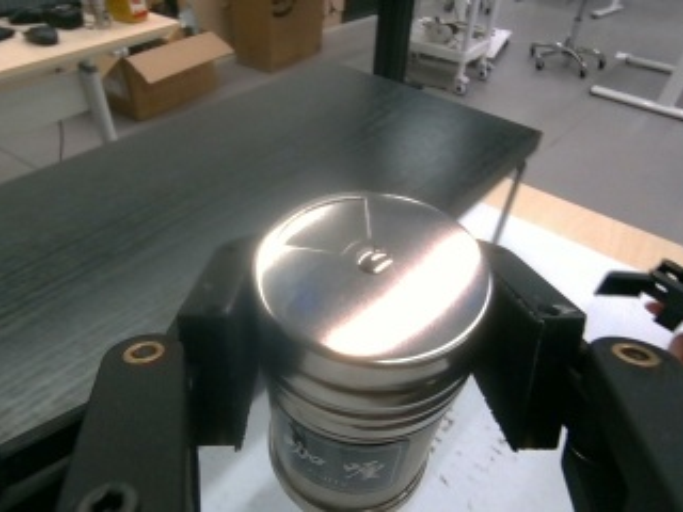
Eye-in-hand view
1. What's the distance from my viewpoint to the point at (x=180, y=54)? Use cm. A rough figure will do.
211 centimeters.
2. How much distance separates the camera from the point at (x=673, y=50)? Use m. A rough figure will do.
3.32 meters.
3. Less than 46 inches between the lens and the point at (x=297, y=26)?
No.
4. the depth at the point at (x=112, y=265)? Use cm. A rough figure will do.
20 centimeters.
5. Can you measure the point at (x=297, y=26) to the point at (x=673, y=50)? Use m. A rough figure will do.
2.62 meters.
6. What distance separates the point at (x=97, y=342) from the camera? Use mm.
173 millimeters.
